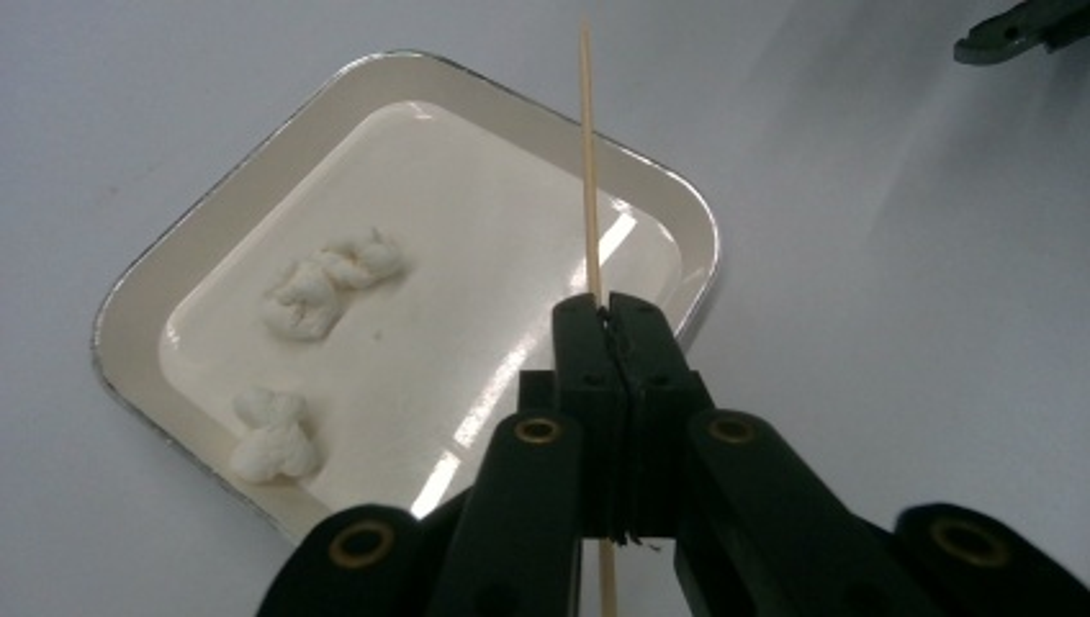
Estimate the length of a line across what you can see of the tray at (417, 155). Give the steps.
Physical size ≈ 15.0 cm
Opposite edges: (216, 477), (525, 99)
Size in pixels = √((525 − 216)² + (477 − 99)²) = 488 px
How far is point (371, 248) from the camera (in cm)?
17.4
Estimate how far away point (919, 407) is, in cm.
17.0
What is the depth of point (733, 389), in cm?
17.3
